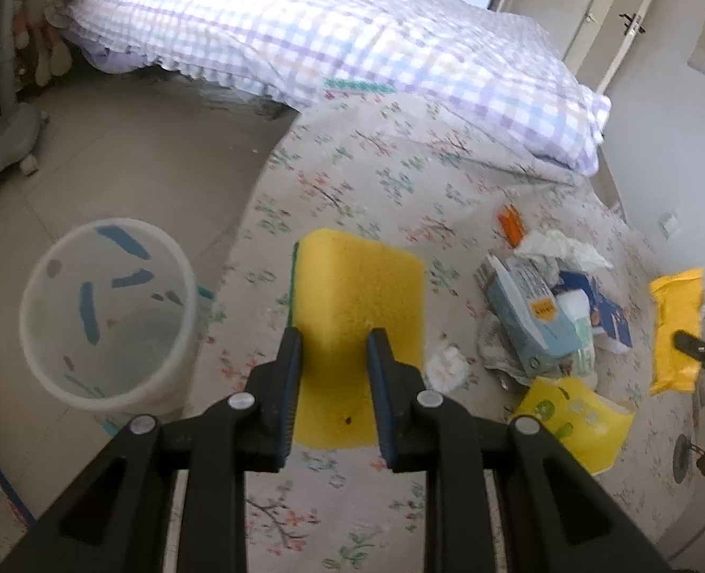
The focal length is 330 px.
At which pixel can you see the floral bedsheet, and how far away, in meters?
(385, 179), 0.347 meters

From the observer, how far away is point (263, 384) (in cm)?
8.9

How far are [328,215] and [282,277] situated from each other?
79mm

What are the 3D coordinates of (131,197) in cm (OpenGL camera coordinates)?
(-51.8, 20.0, -61.9)

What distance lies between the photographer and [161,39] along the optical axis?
0.493 metres

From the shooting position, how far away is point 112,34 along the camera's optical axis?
512 millimetres

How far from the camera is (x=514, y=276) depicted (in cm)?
26.5

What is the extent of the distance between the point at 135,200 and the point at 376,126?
1.918 feet

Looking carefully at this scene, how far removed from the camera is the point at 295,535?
0.542 feet

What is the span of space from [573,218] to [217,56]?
0.703m

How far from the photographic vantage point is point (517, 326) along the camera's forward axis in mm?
246

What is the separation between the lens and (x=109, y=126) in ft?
2.323

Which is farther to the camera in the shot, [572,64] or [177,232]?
[572,64]

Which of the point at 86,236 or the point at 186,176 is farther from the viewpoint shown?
the point at 186,176

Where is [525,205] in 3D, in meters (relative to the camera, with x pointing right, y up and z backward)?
(0.233, 0.103, -0.387)

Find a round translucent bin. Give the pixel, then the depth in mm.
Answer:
[108, 317], 337 mm

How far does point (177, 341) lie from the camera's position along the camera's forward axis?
22.6cm

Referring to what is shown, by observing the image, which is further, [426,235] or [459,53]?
[459,53]

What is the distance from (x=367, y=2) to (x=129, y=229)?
59.7 centimetres
